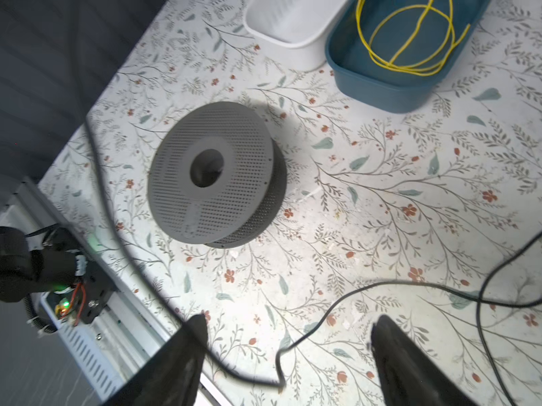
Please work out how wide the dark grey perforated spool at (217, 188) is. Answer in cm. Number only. 20.4
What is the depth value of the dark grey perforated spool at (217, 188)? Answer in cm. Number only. 30.4
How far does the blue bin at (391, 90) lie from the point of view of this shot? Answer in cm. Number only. 27.9
